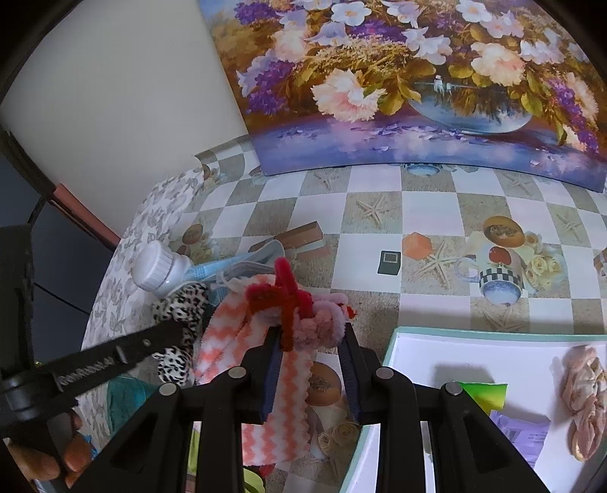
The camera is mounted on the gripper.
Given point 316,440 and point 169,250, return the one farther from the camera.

Point 169,250.

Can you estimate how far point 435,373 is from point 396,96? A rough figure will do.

29 cm.

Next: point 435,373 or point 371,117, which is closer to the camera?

Point 435,373.

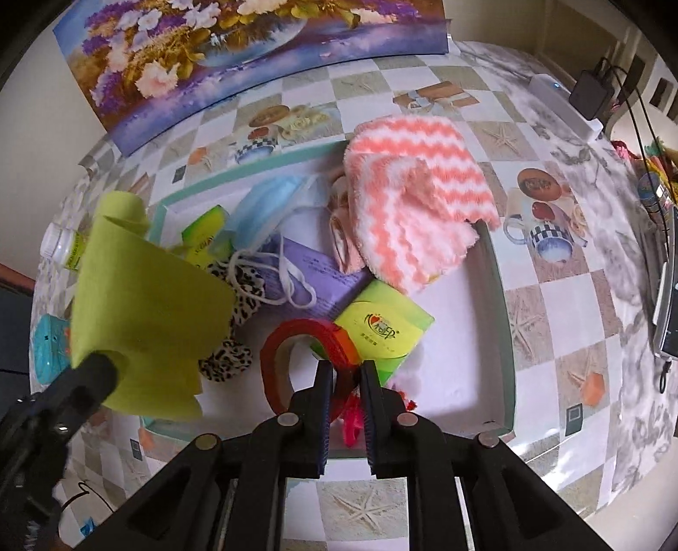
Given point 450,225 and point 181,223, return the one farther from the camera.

Point 181,223.

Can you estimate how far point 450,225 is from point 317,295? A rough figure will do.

10 cm.

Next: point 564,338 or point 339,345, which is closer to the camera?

Point 339,345.

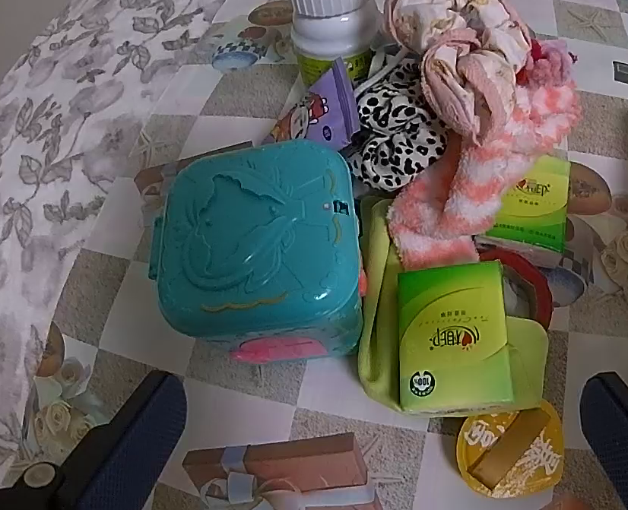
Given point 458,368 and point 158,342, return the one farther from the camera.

Point 158,342.

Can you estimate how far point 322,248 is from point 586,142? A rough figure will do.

21 cm.

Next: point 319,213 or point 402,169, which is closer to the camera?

Point 319,213.

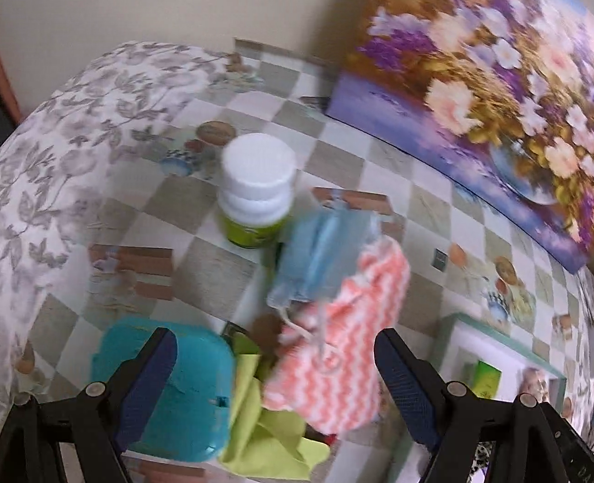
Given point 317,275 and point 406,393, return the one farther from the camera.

Point 317,275.

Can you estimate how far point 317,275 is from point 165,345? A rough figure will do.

11 cm.

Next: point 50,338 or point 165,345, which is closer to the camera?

Point 165,345.

